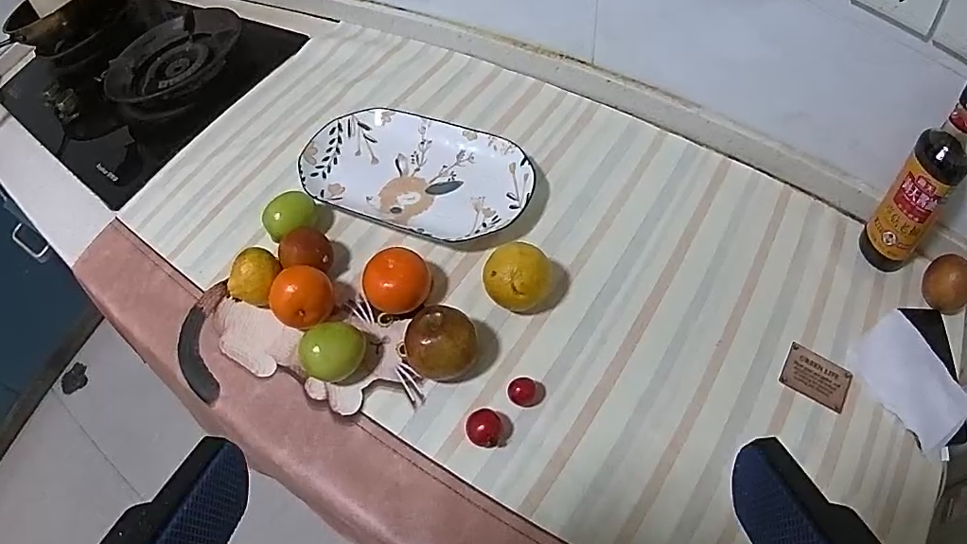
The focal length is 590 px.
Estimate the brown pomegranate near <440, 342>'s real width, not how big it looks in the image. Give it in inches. 2.6
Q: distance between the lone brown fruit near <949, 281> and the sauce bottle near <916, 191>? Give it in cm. 12.0
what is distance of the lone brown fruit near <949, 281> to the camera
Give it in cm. 49.2
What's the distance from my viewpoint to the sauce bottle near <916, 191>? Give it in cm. 46.4
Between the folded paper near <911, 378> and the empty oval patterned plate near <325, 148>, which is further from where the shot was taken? empty oval patterned plate
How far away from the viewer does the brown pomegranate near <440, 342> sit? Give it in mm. 486
